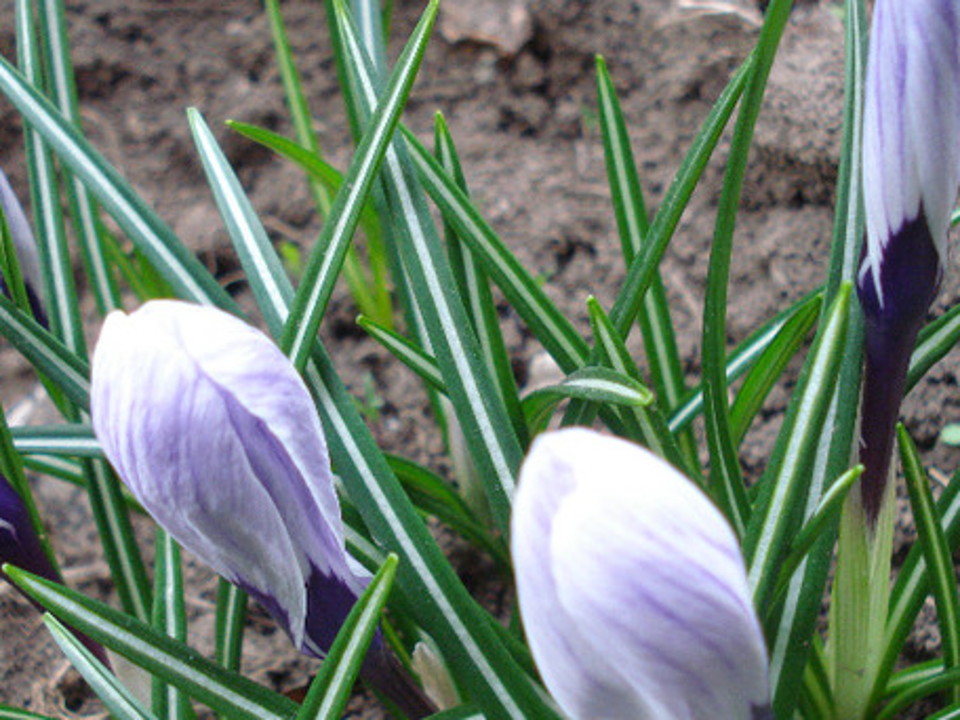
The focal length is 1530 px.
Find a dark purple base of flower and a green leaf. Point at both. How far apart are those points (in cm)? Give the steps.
Dark purple base of flower: at (891, 344), depth: about 20.0 cm
Green leaf: at (352, 196), depth: about 21.8 cm
Gap in the image plane: about 7.4 cm
Depth gap = 21.8 - 20.0 = 1.8 cm
Straight-line distance = sqrt(gap in the image plane^2 + depth gap^2) = sqrt(7.4^2 + 1.8^2) = 7.6 cm
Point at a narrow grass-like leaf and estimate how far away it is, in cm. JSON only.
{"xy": [838, 428], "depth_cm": 20.8}
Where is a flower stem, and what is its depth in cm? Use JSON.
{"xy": [860, 609], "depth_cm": 22.2}
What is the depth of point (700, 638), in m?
0.148
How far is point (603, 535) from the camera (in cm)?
14.2
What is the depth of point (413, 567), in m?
0.209
